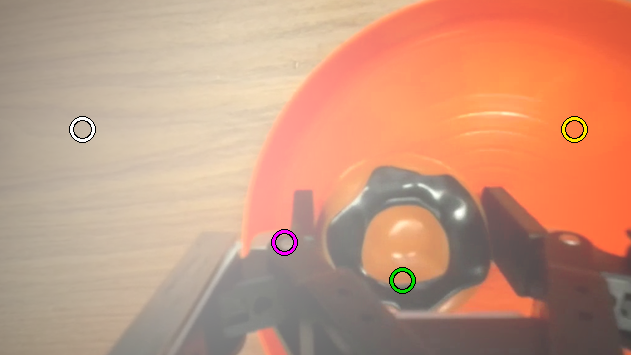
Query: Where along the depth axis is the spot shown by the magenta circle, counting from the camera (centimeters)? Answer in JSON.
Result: {"estimate_cm": 12.2}
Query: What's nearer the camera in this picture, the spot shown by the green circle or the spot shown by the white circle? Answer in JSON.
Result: {"estimate": "spot shown by the green circle"}
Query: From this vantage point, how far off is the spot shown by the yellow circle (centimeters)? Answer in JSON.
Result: {"estimate_cm": 16.9}
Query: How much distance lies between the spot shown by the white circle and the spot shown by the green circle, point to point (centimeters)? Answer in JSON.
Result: {"estimate_cm": 15.1}
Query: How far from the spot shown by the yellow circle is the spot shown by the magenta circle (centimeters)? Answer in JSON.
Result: {"estimate_cm": 12.2}
